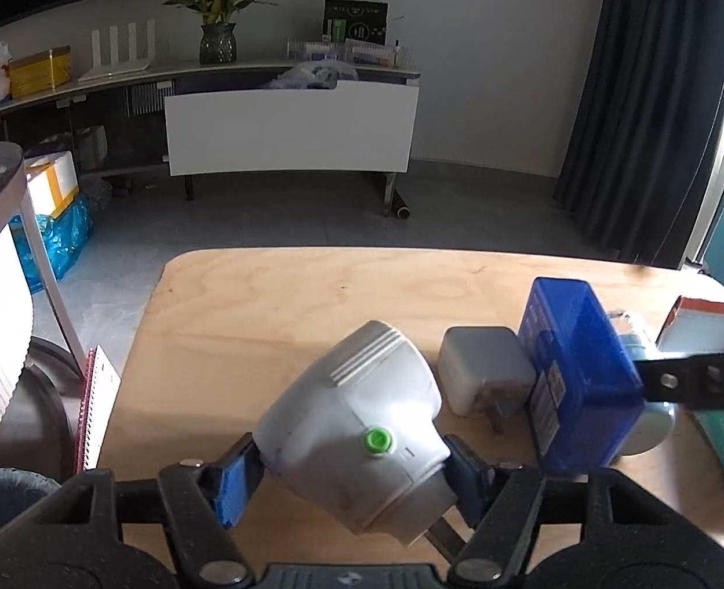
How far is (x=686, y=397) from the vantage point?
122mm

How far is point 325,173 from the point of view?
1.46m

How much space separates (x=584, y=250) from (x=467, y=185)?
1.628 ft

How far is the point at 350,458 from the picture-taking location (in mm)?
115

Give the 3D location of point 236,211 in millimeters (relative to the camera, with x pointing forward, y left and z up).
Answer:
(1220, 362, 248)

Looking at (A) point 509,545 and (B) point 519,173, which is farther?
(B) point 519,173

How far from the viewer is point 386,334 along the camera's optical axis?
133mm

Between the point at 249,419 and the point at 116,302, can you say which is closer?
the point at 249,419

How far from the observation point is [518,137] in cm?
150.6

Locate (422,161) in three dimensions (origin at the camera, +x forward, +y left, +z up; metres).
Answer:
(1.542, -0.220, 0.492)

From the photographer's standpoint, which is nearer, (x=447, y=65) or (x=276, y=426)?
(x=276, y=426)

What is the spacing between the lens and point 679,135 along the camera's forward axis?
3.080ft

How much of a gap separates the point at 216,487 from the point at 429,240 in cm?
113.1

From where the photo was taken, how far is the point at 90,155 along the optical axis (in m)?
1.08

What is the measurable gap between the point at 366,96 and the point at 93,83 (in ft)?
2.40

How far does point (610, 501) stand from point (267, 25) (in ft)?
4.68

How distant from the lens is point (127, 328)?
78.5 centimetres

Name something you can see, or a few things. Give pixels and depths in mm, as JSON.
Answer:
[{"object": "grey adapter", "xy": [480, 365], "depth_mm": 191}, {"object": "wooden table", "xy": [249, 318], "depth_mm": 255}, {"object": "green button", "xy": [379, 441], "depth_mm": 115}]
